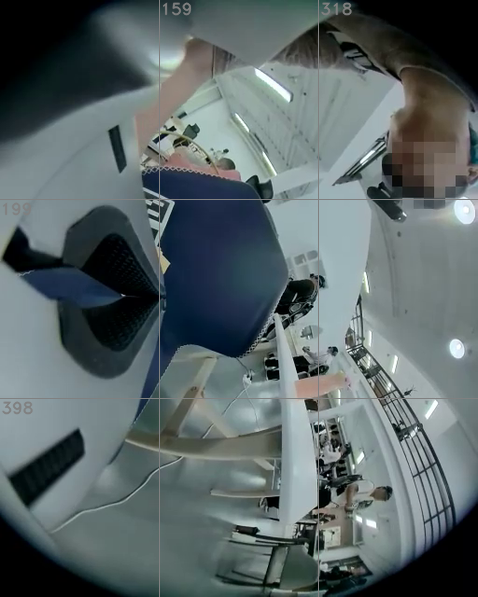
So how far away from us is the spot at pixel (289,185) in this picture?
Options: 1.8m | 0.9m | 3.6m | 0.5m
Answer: 1.8m
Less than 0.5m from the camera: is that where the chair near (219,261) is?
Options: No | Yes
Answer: Yes
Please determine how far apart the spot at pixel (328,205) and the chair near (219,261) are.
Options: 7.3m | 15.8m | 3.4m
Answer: 3.4m
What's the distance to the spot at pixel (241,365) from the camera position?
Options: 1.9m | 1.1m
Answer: 1.9m
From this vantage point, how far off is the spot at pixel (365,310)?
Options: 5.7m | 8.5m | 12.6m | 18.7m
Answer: 5.7m
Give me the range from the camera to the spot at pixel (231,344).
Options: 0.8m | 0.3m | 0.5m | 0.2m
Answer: 0.3m
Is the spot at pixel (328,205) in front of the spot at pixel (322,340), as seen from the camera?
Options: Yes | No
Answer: Yes
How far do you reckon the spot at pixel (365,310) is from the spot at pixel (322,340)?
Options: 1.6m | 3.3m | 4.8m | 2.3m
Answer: 4.8m
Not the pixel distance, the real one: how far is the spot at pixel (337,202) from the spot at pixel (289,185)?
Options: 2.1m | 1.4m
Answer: 1.4m
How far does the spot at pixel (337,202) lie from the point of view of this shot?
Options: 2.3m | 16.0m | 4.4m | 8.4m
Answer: 2.3m
